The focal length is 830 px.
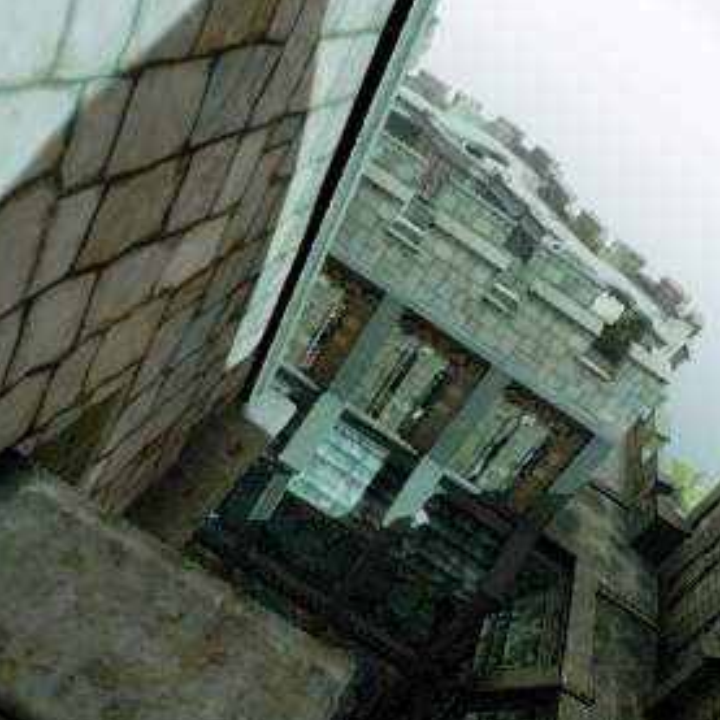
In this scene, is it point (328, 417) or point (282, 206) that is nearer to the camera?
point (282, 206)

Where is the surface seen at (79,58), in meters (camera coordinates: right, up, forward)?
(-0.55, 0.59, 1.79)

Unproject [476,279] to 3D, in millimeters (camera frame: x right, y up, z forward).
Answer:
(2919, 1832, 20187)

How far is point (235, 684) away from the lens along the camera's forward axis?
2406 mm

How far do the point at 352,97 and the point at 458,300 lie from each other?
16.7 m

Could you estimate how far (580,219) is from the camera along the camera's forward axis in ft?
170

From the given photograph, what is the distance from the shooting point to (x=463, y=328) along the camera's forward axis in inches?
817

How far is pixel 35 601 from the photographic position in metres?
2.36

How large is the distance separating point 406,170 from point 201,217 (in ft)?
68.3

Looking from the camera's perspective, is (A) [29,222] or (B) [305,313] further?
(B) [305,313]

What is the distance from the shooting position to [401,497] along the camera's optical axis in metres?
22.1

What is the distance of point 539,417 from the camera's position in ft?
69.6

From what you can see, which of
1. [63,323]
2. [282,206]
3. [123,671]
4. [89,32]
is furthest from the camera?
[282,206]

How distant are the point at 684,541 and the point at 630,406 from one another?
7.23 meters

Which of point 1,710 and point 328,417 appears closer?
point 1,710

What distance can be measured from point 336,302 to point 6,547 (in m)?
19.4

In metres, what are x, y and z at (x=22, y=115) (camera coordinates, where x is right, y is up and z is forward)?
(-0.64, 0.46, 1.74)

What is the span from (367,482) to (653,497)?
1057 cm

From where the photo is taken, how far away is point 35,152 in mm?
1855

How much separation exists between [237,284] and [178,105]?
1840 millimetres

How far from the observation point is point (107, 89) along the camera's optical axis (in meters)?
1.98

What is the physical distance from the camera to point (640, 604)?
23.1m

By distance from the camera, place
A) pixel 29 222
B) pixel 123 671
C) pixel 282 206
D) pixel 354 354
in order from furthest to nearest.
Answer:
1. pixel 354 354
2. pixel 282 206
3. pixel 123 671
4. pixel 29 222
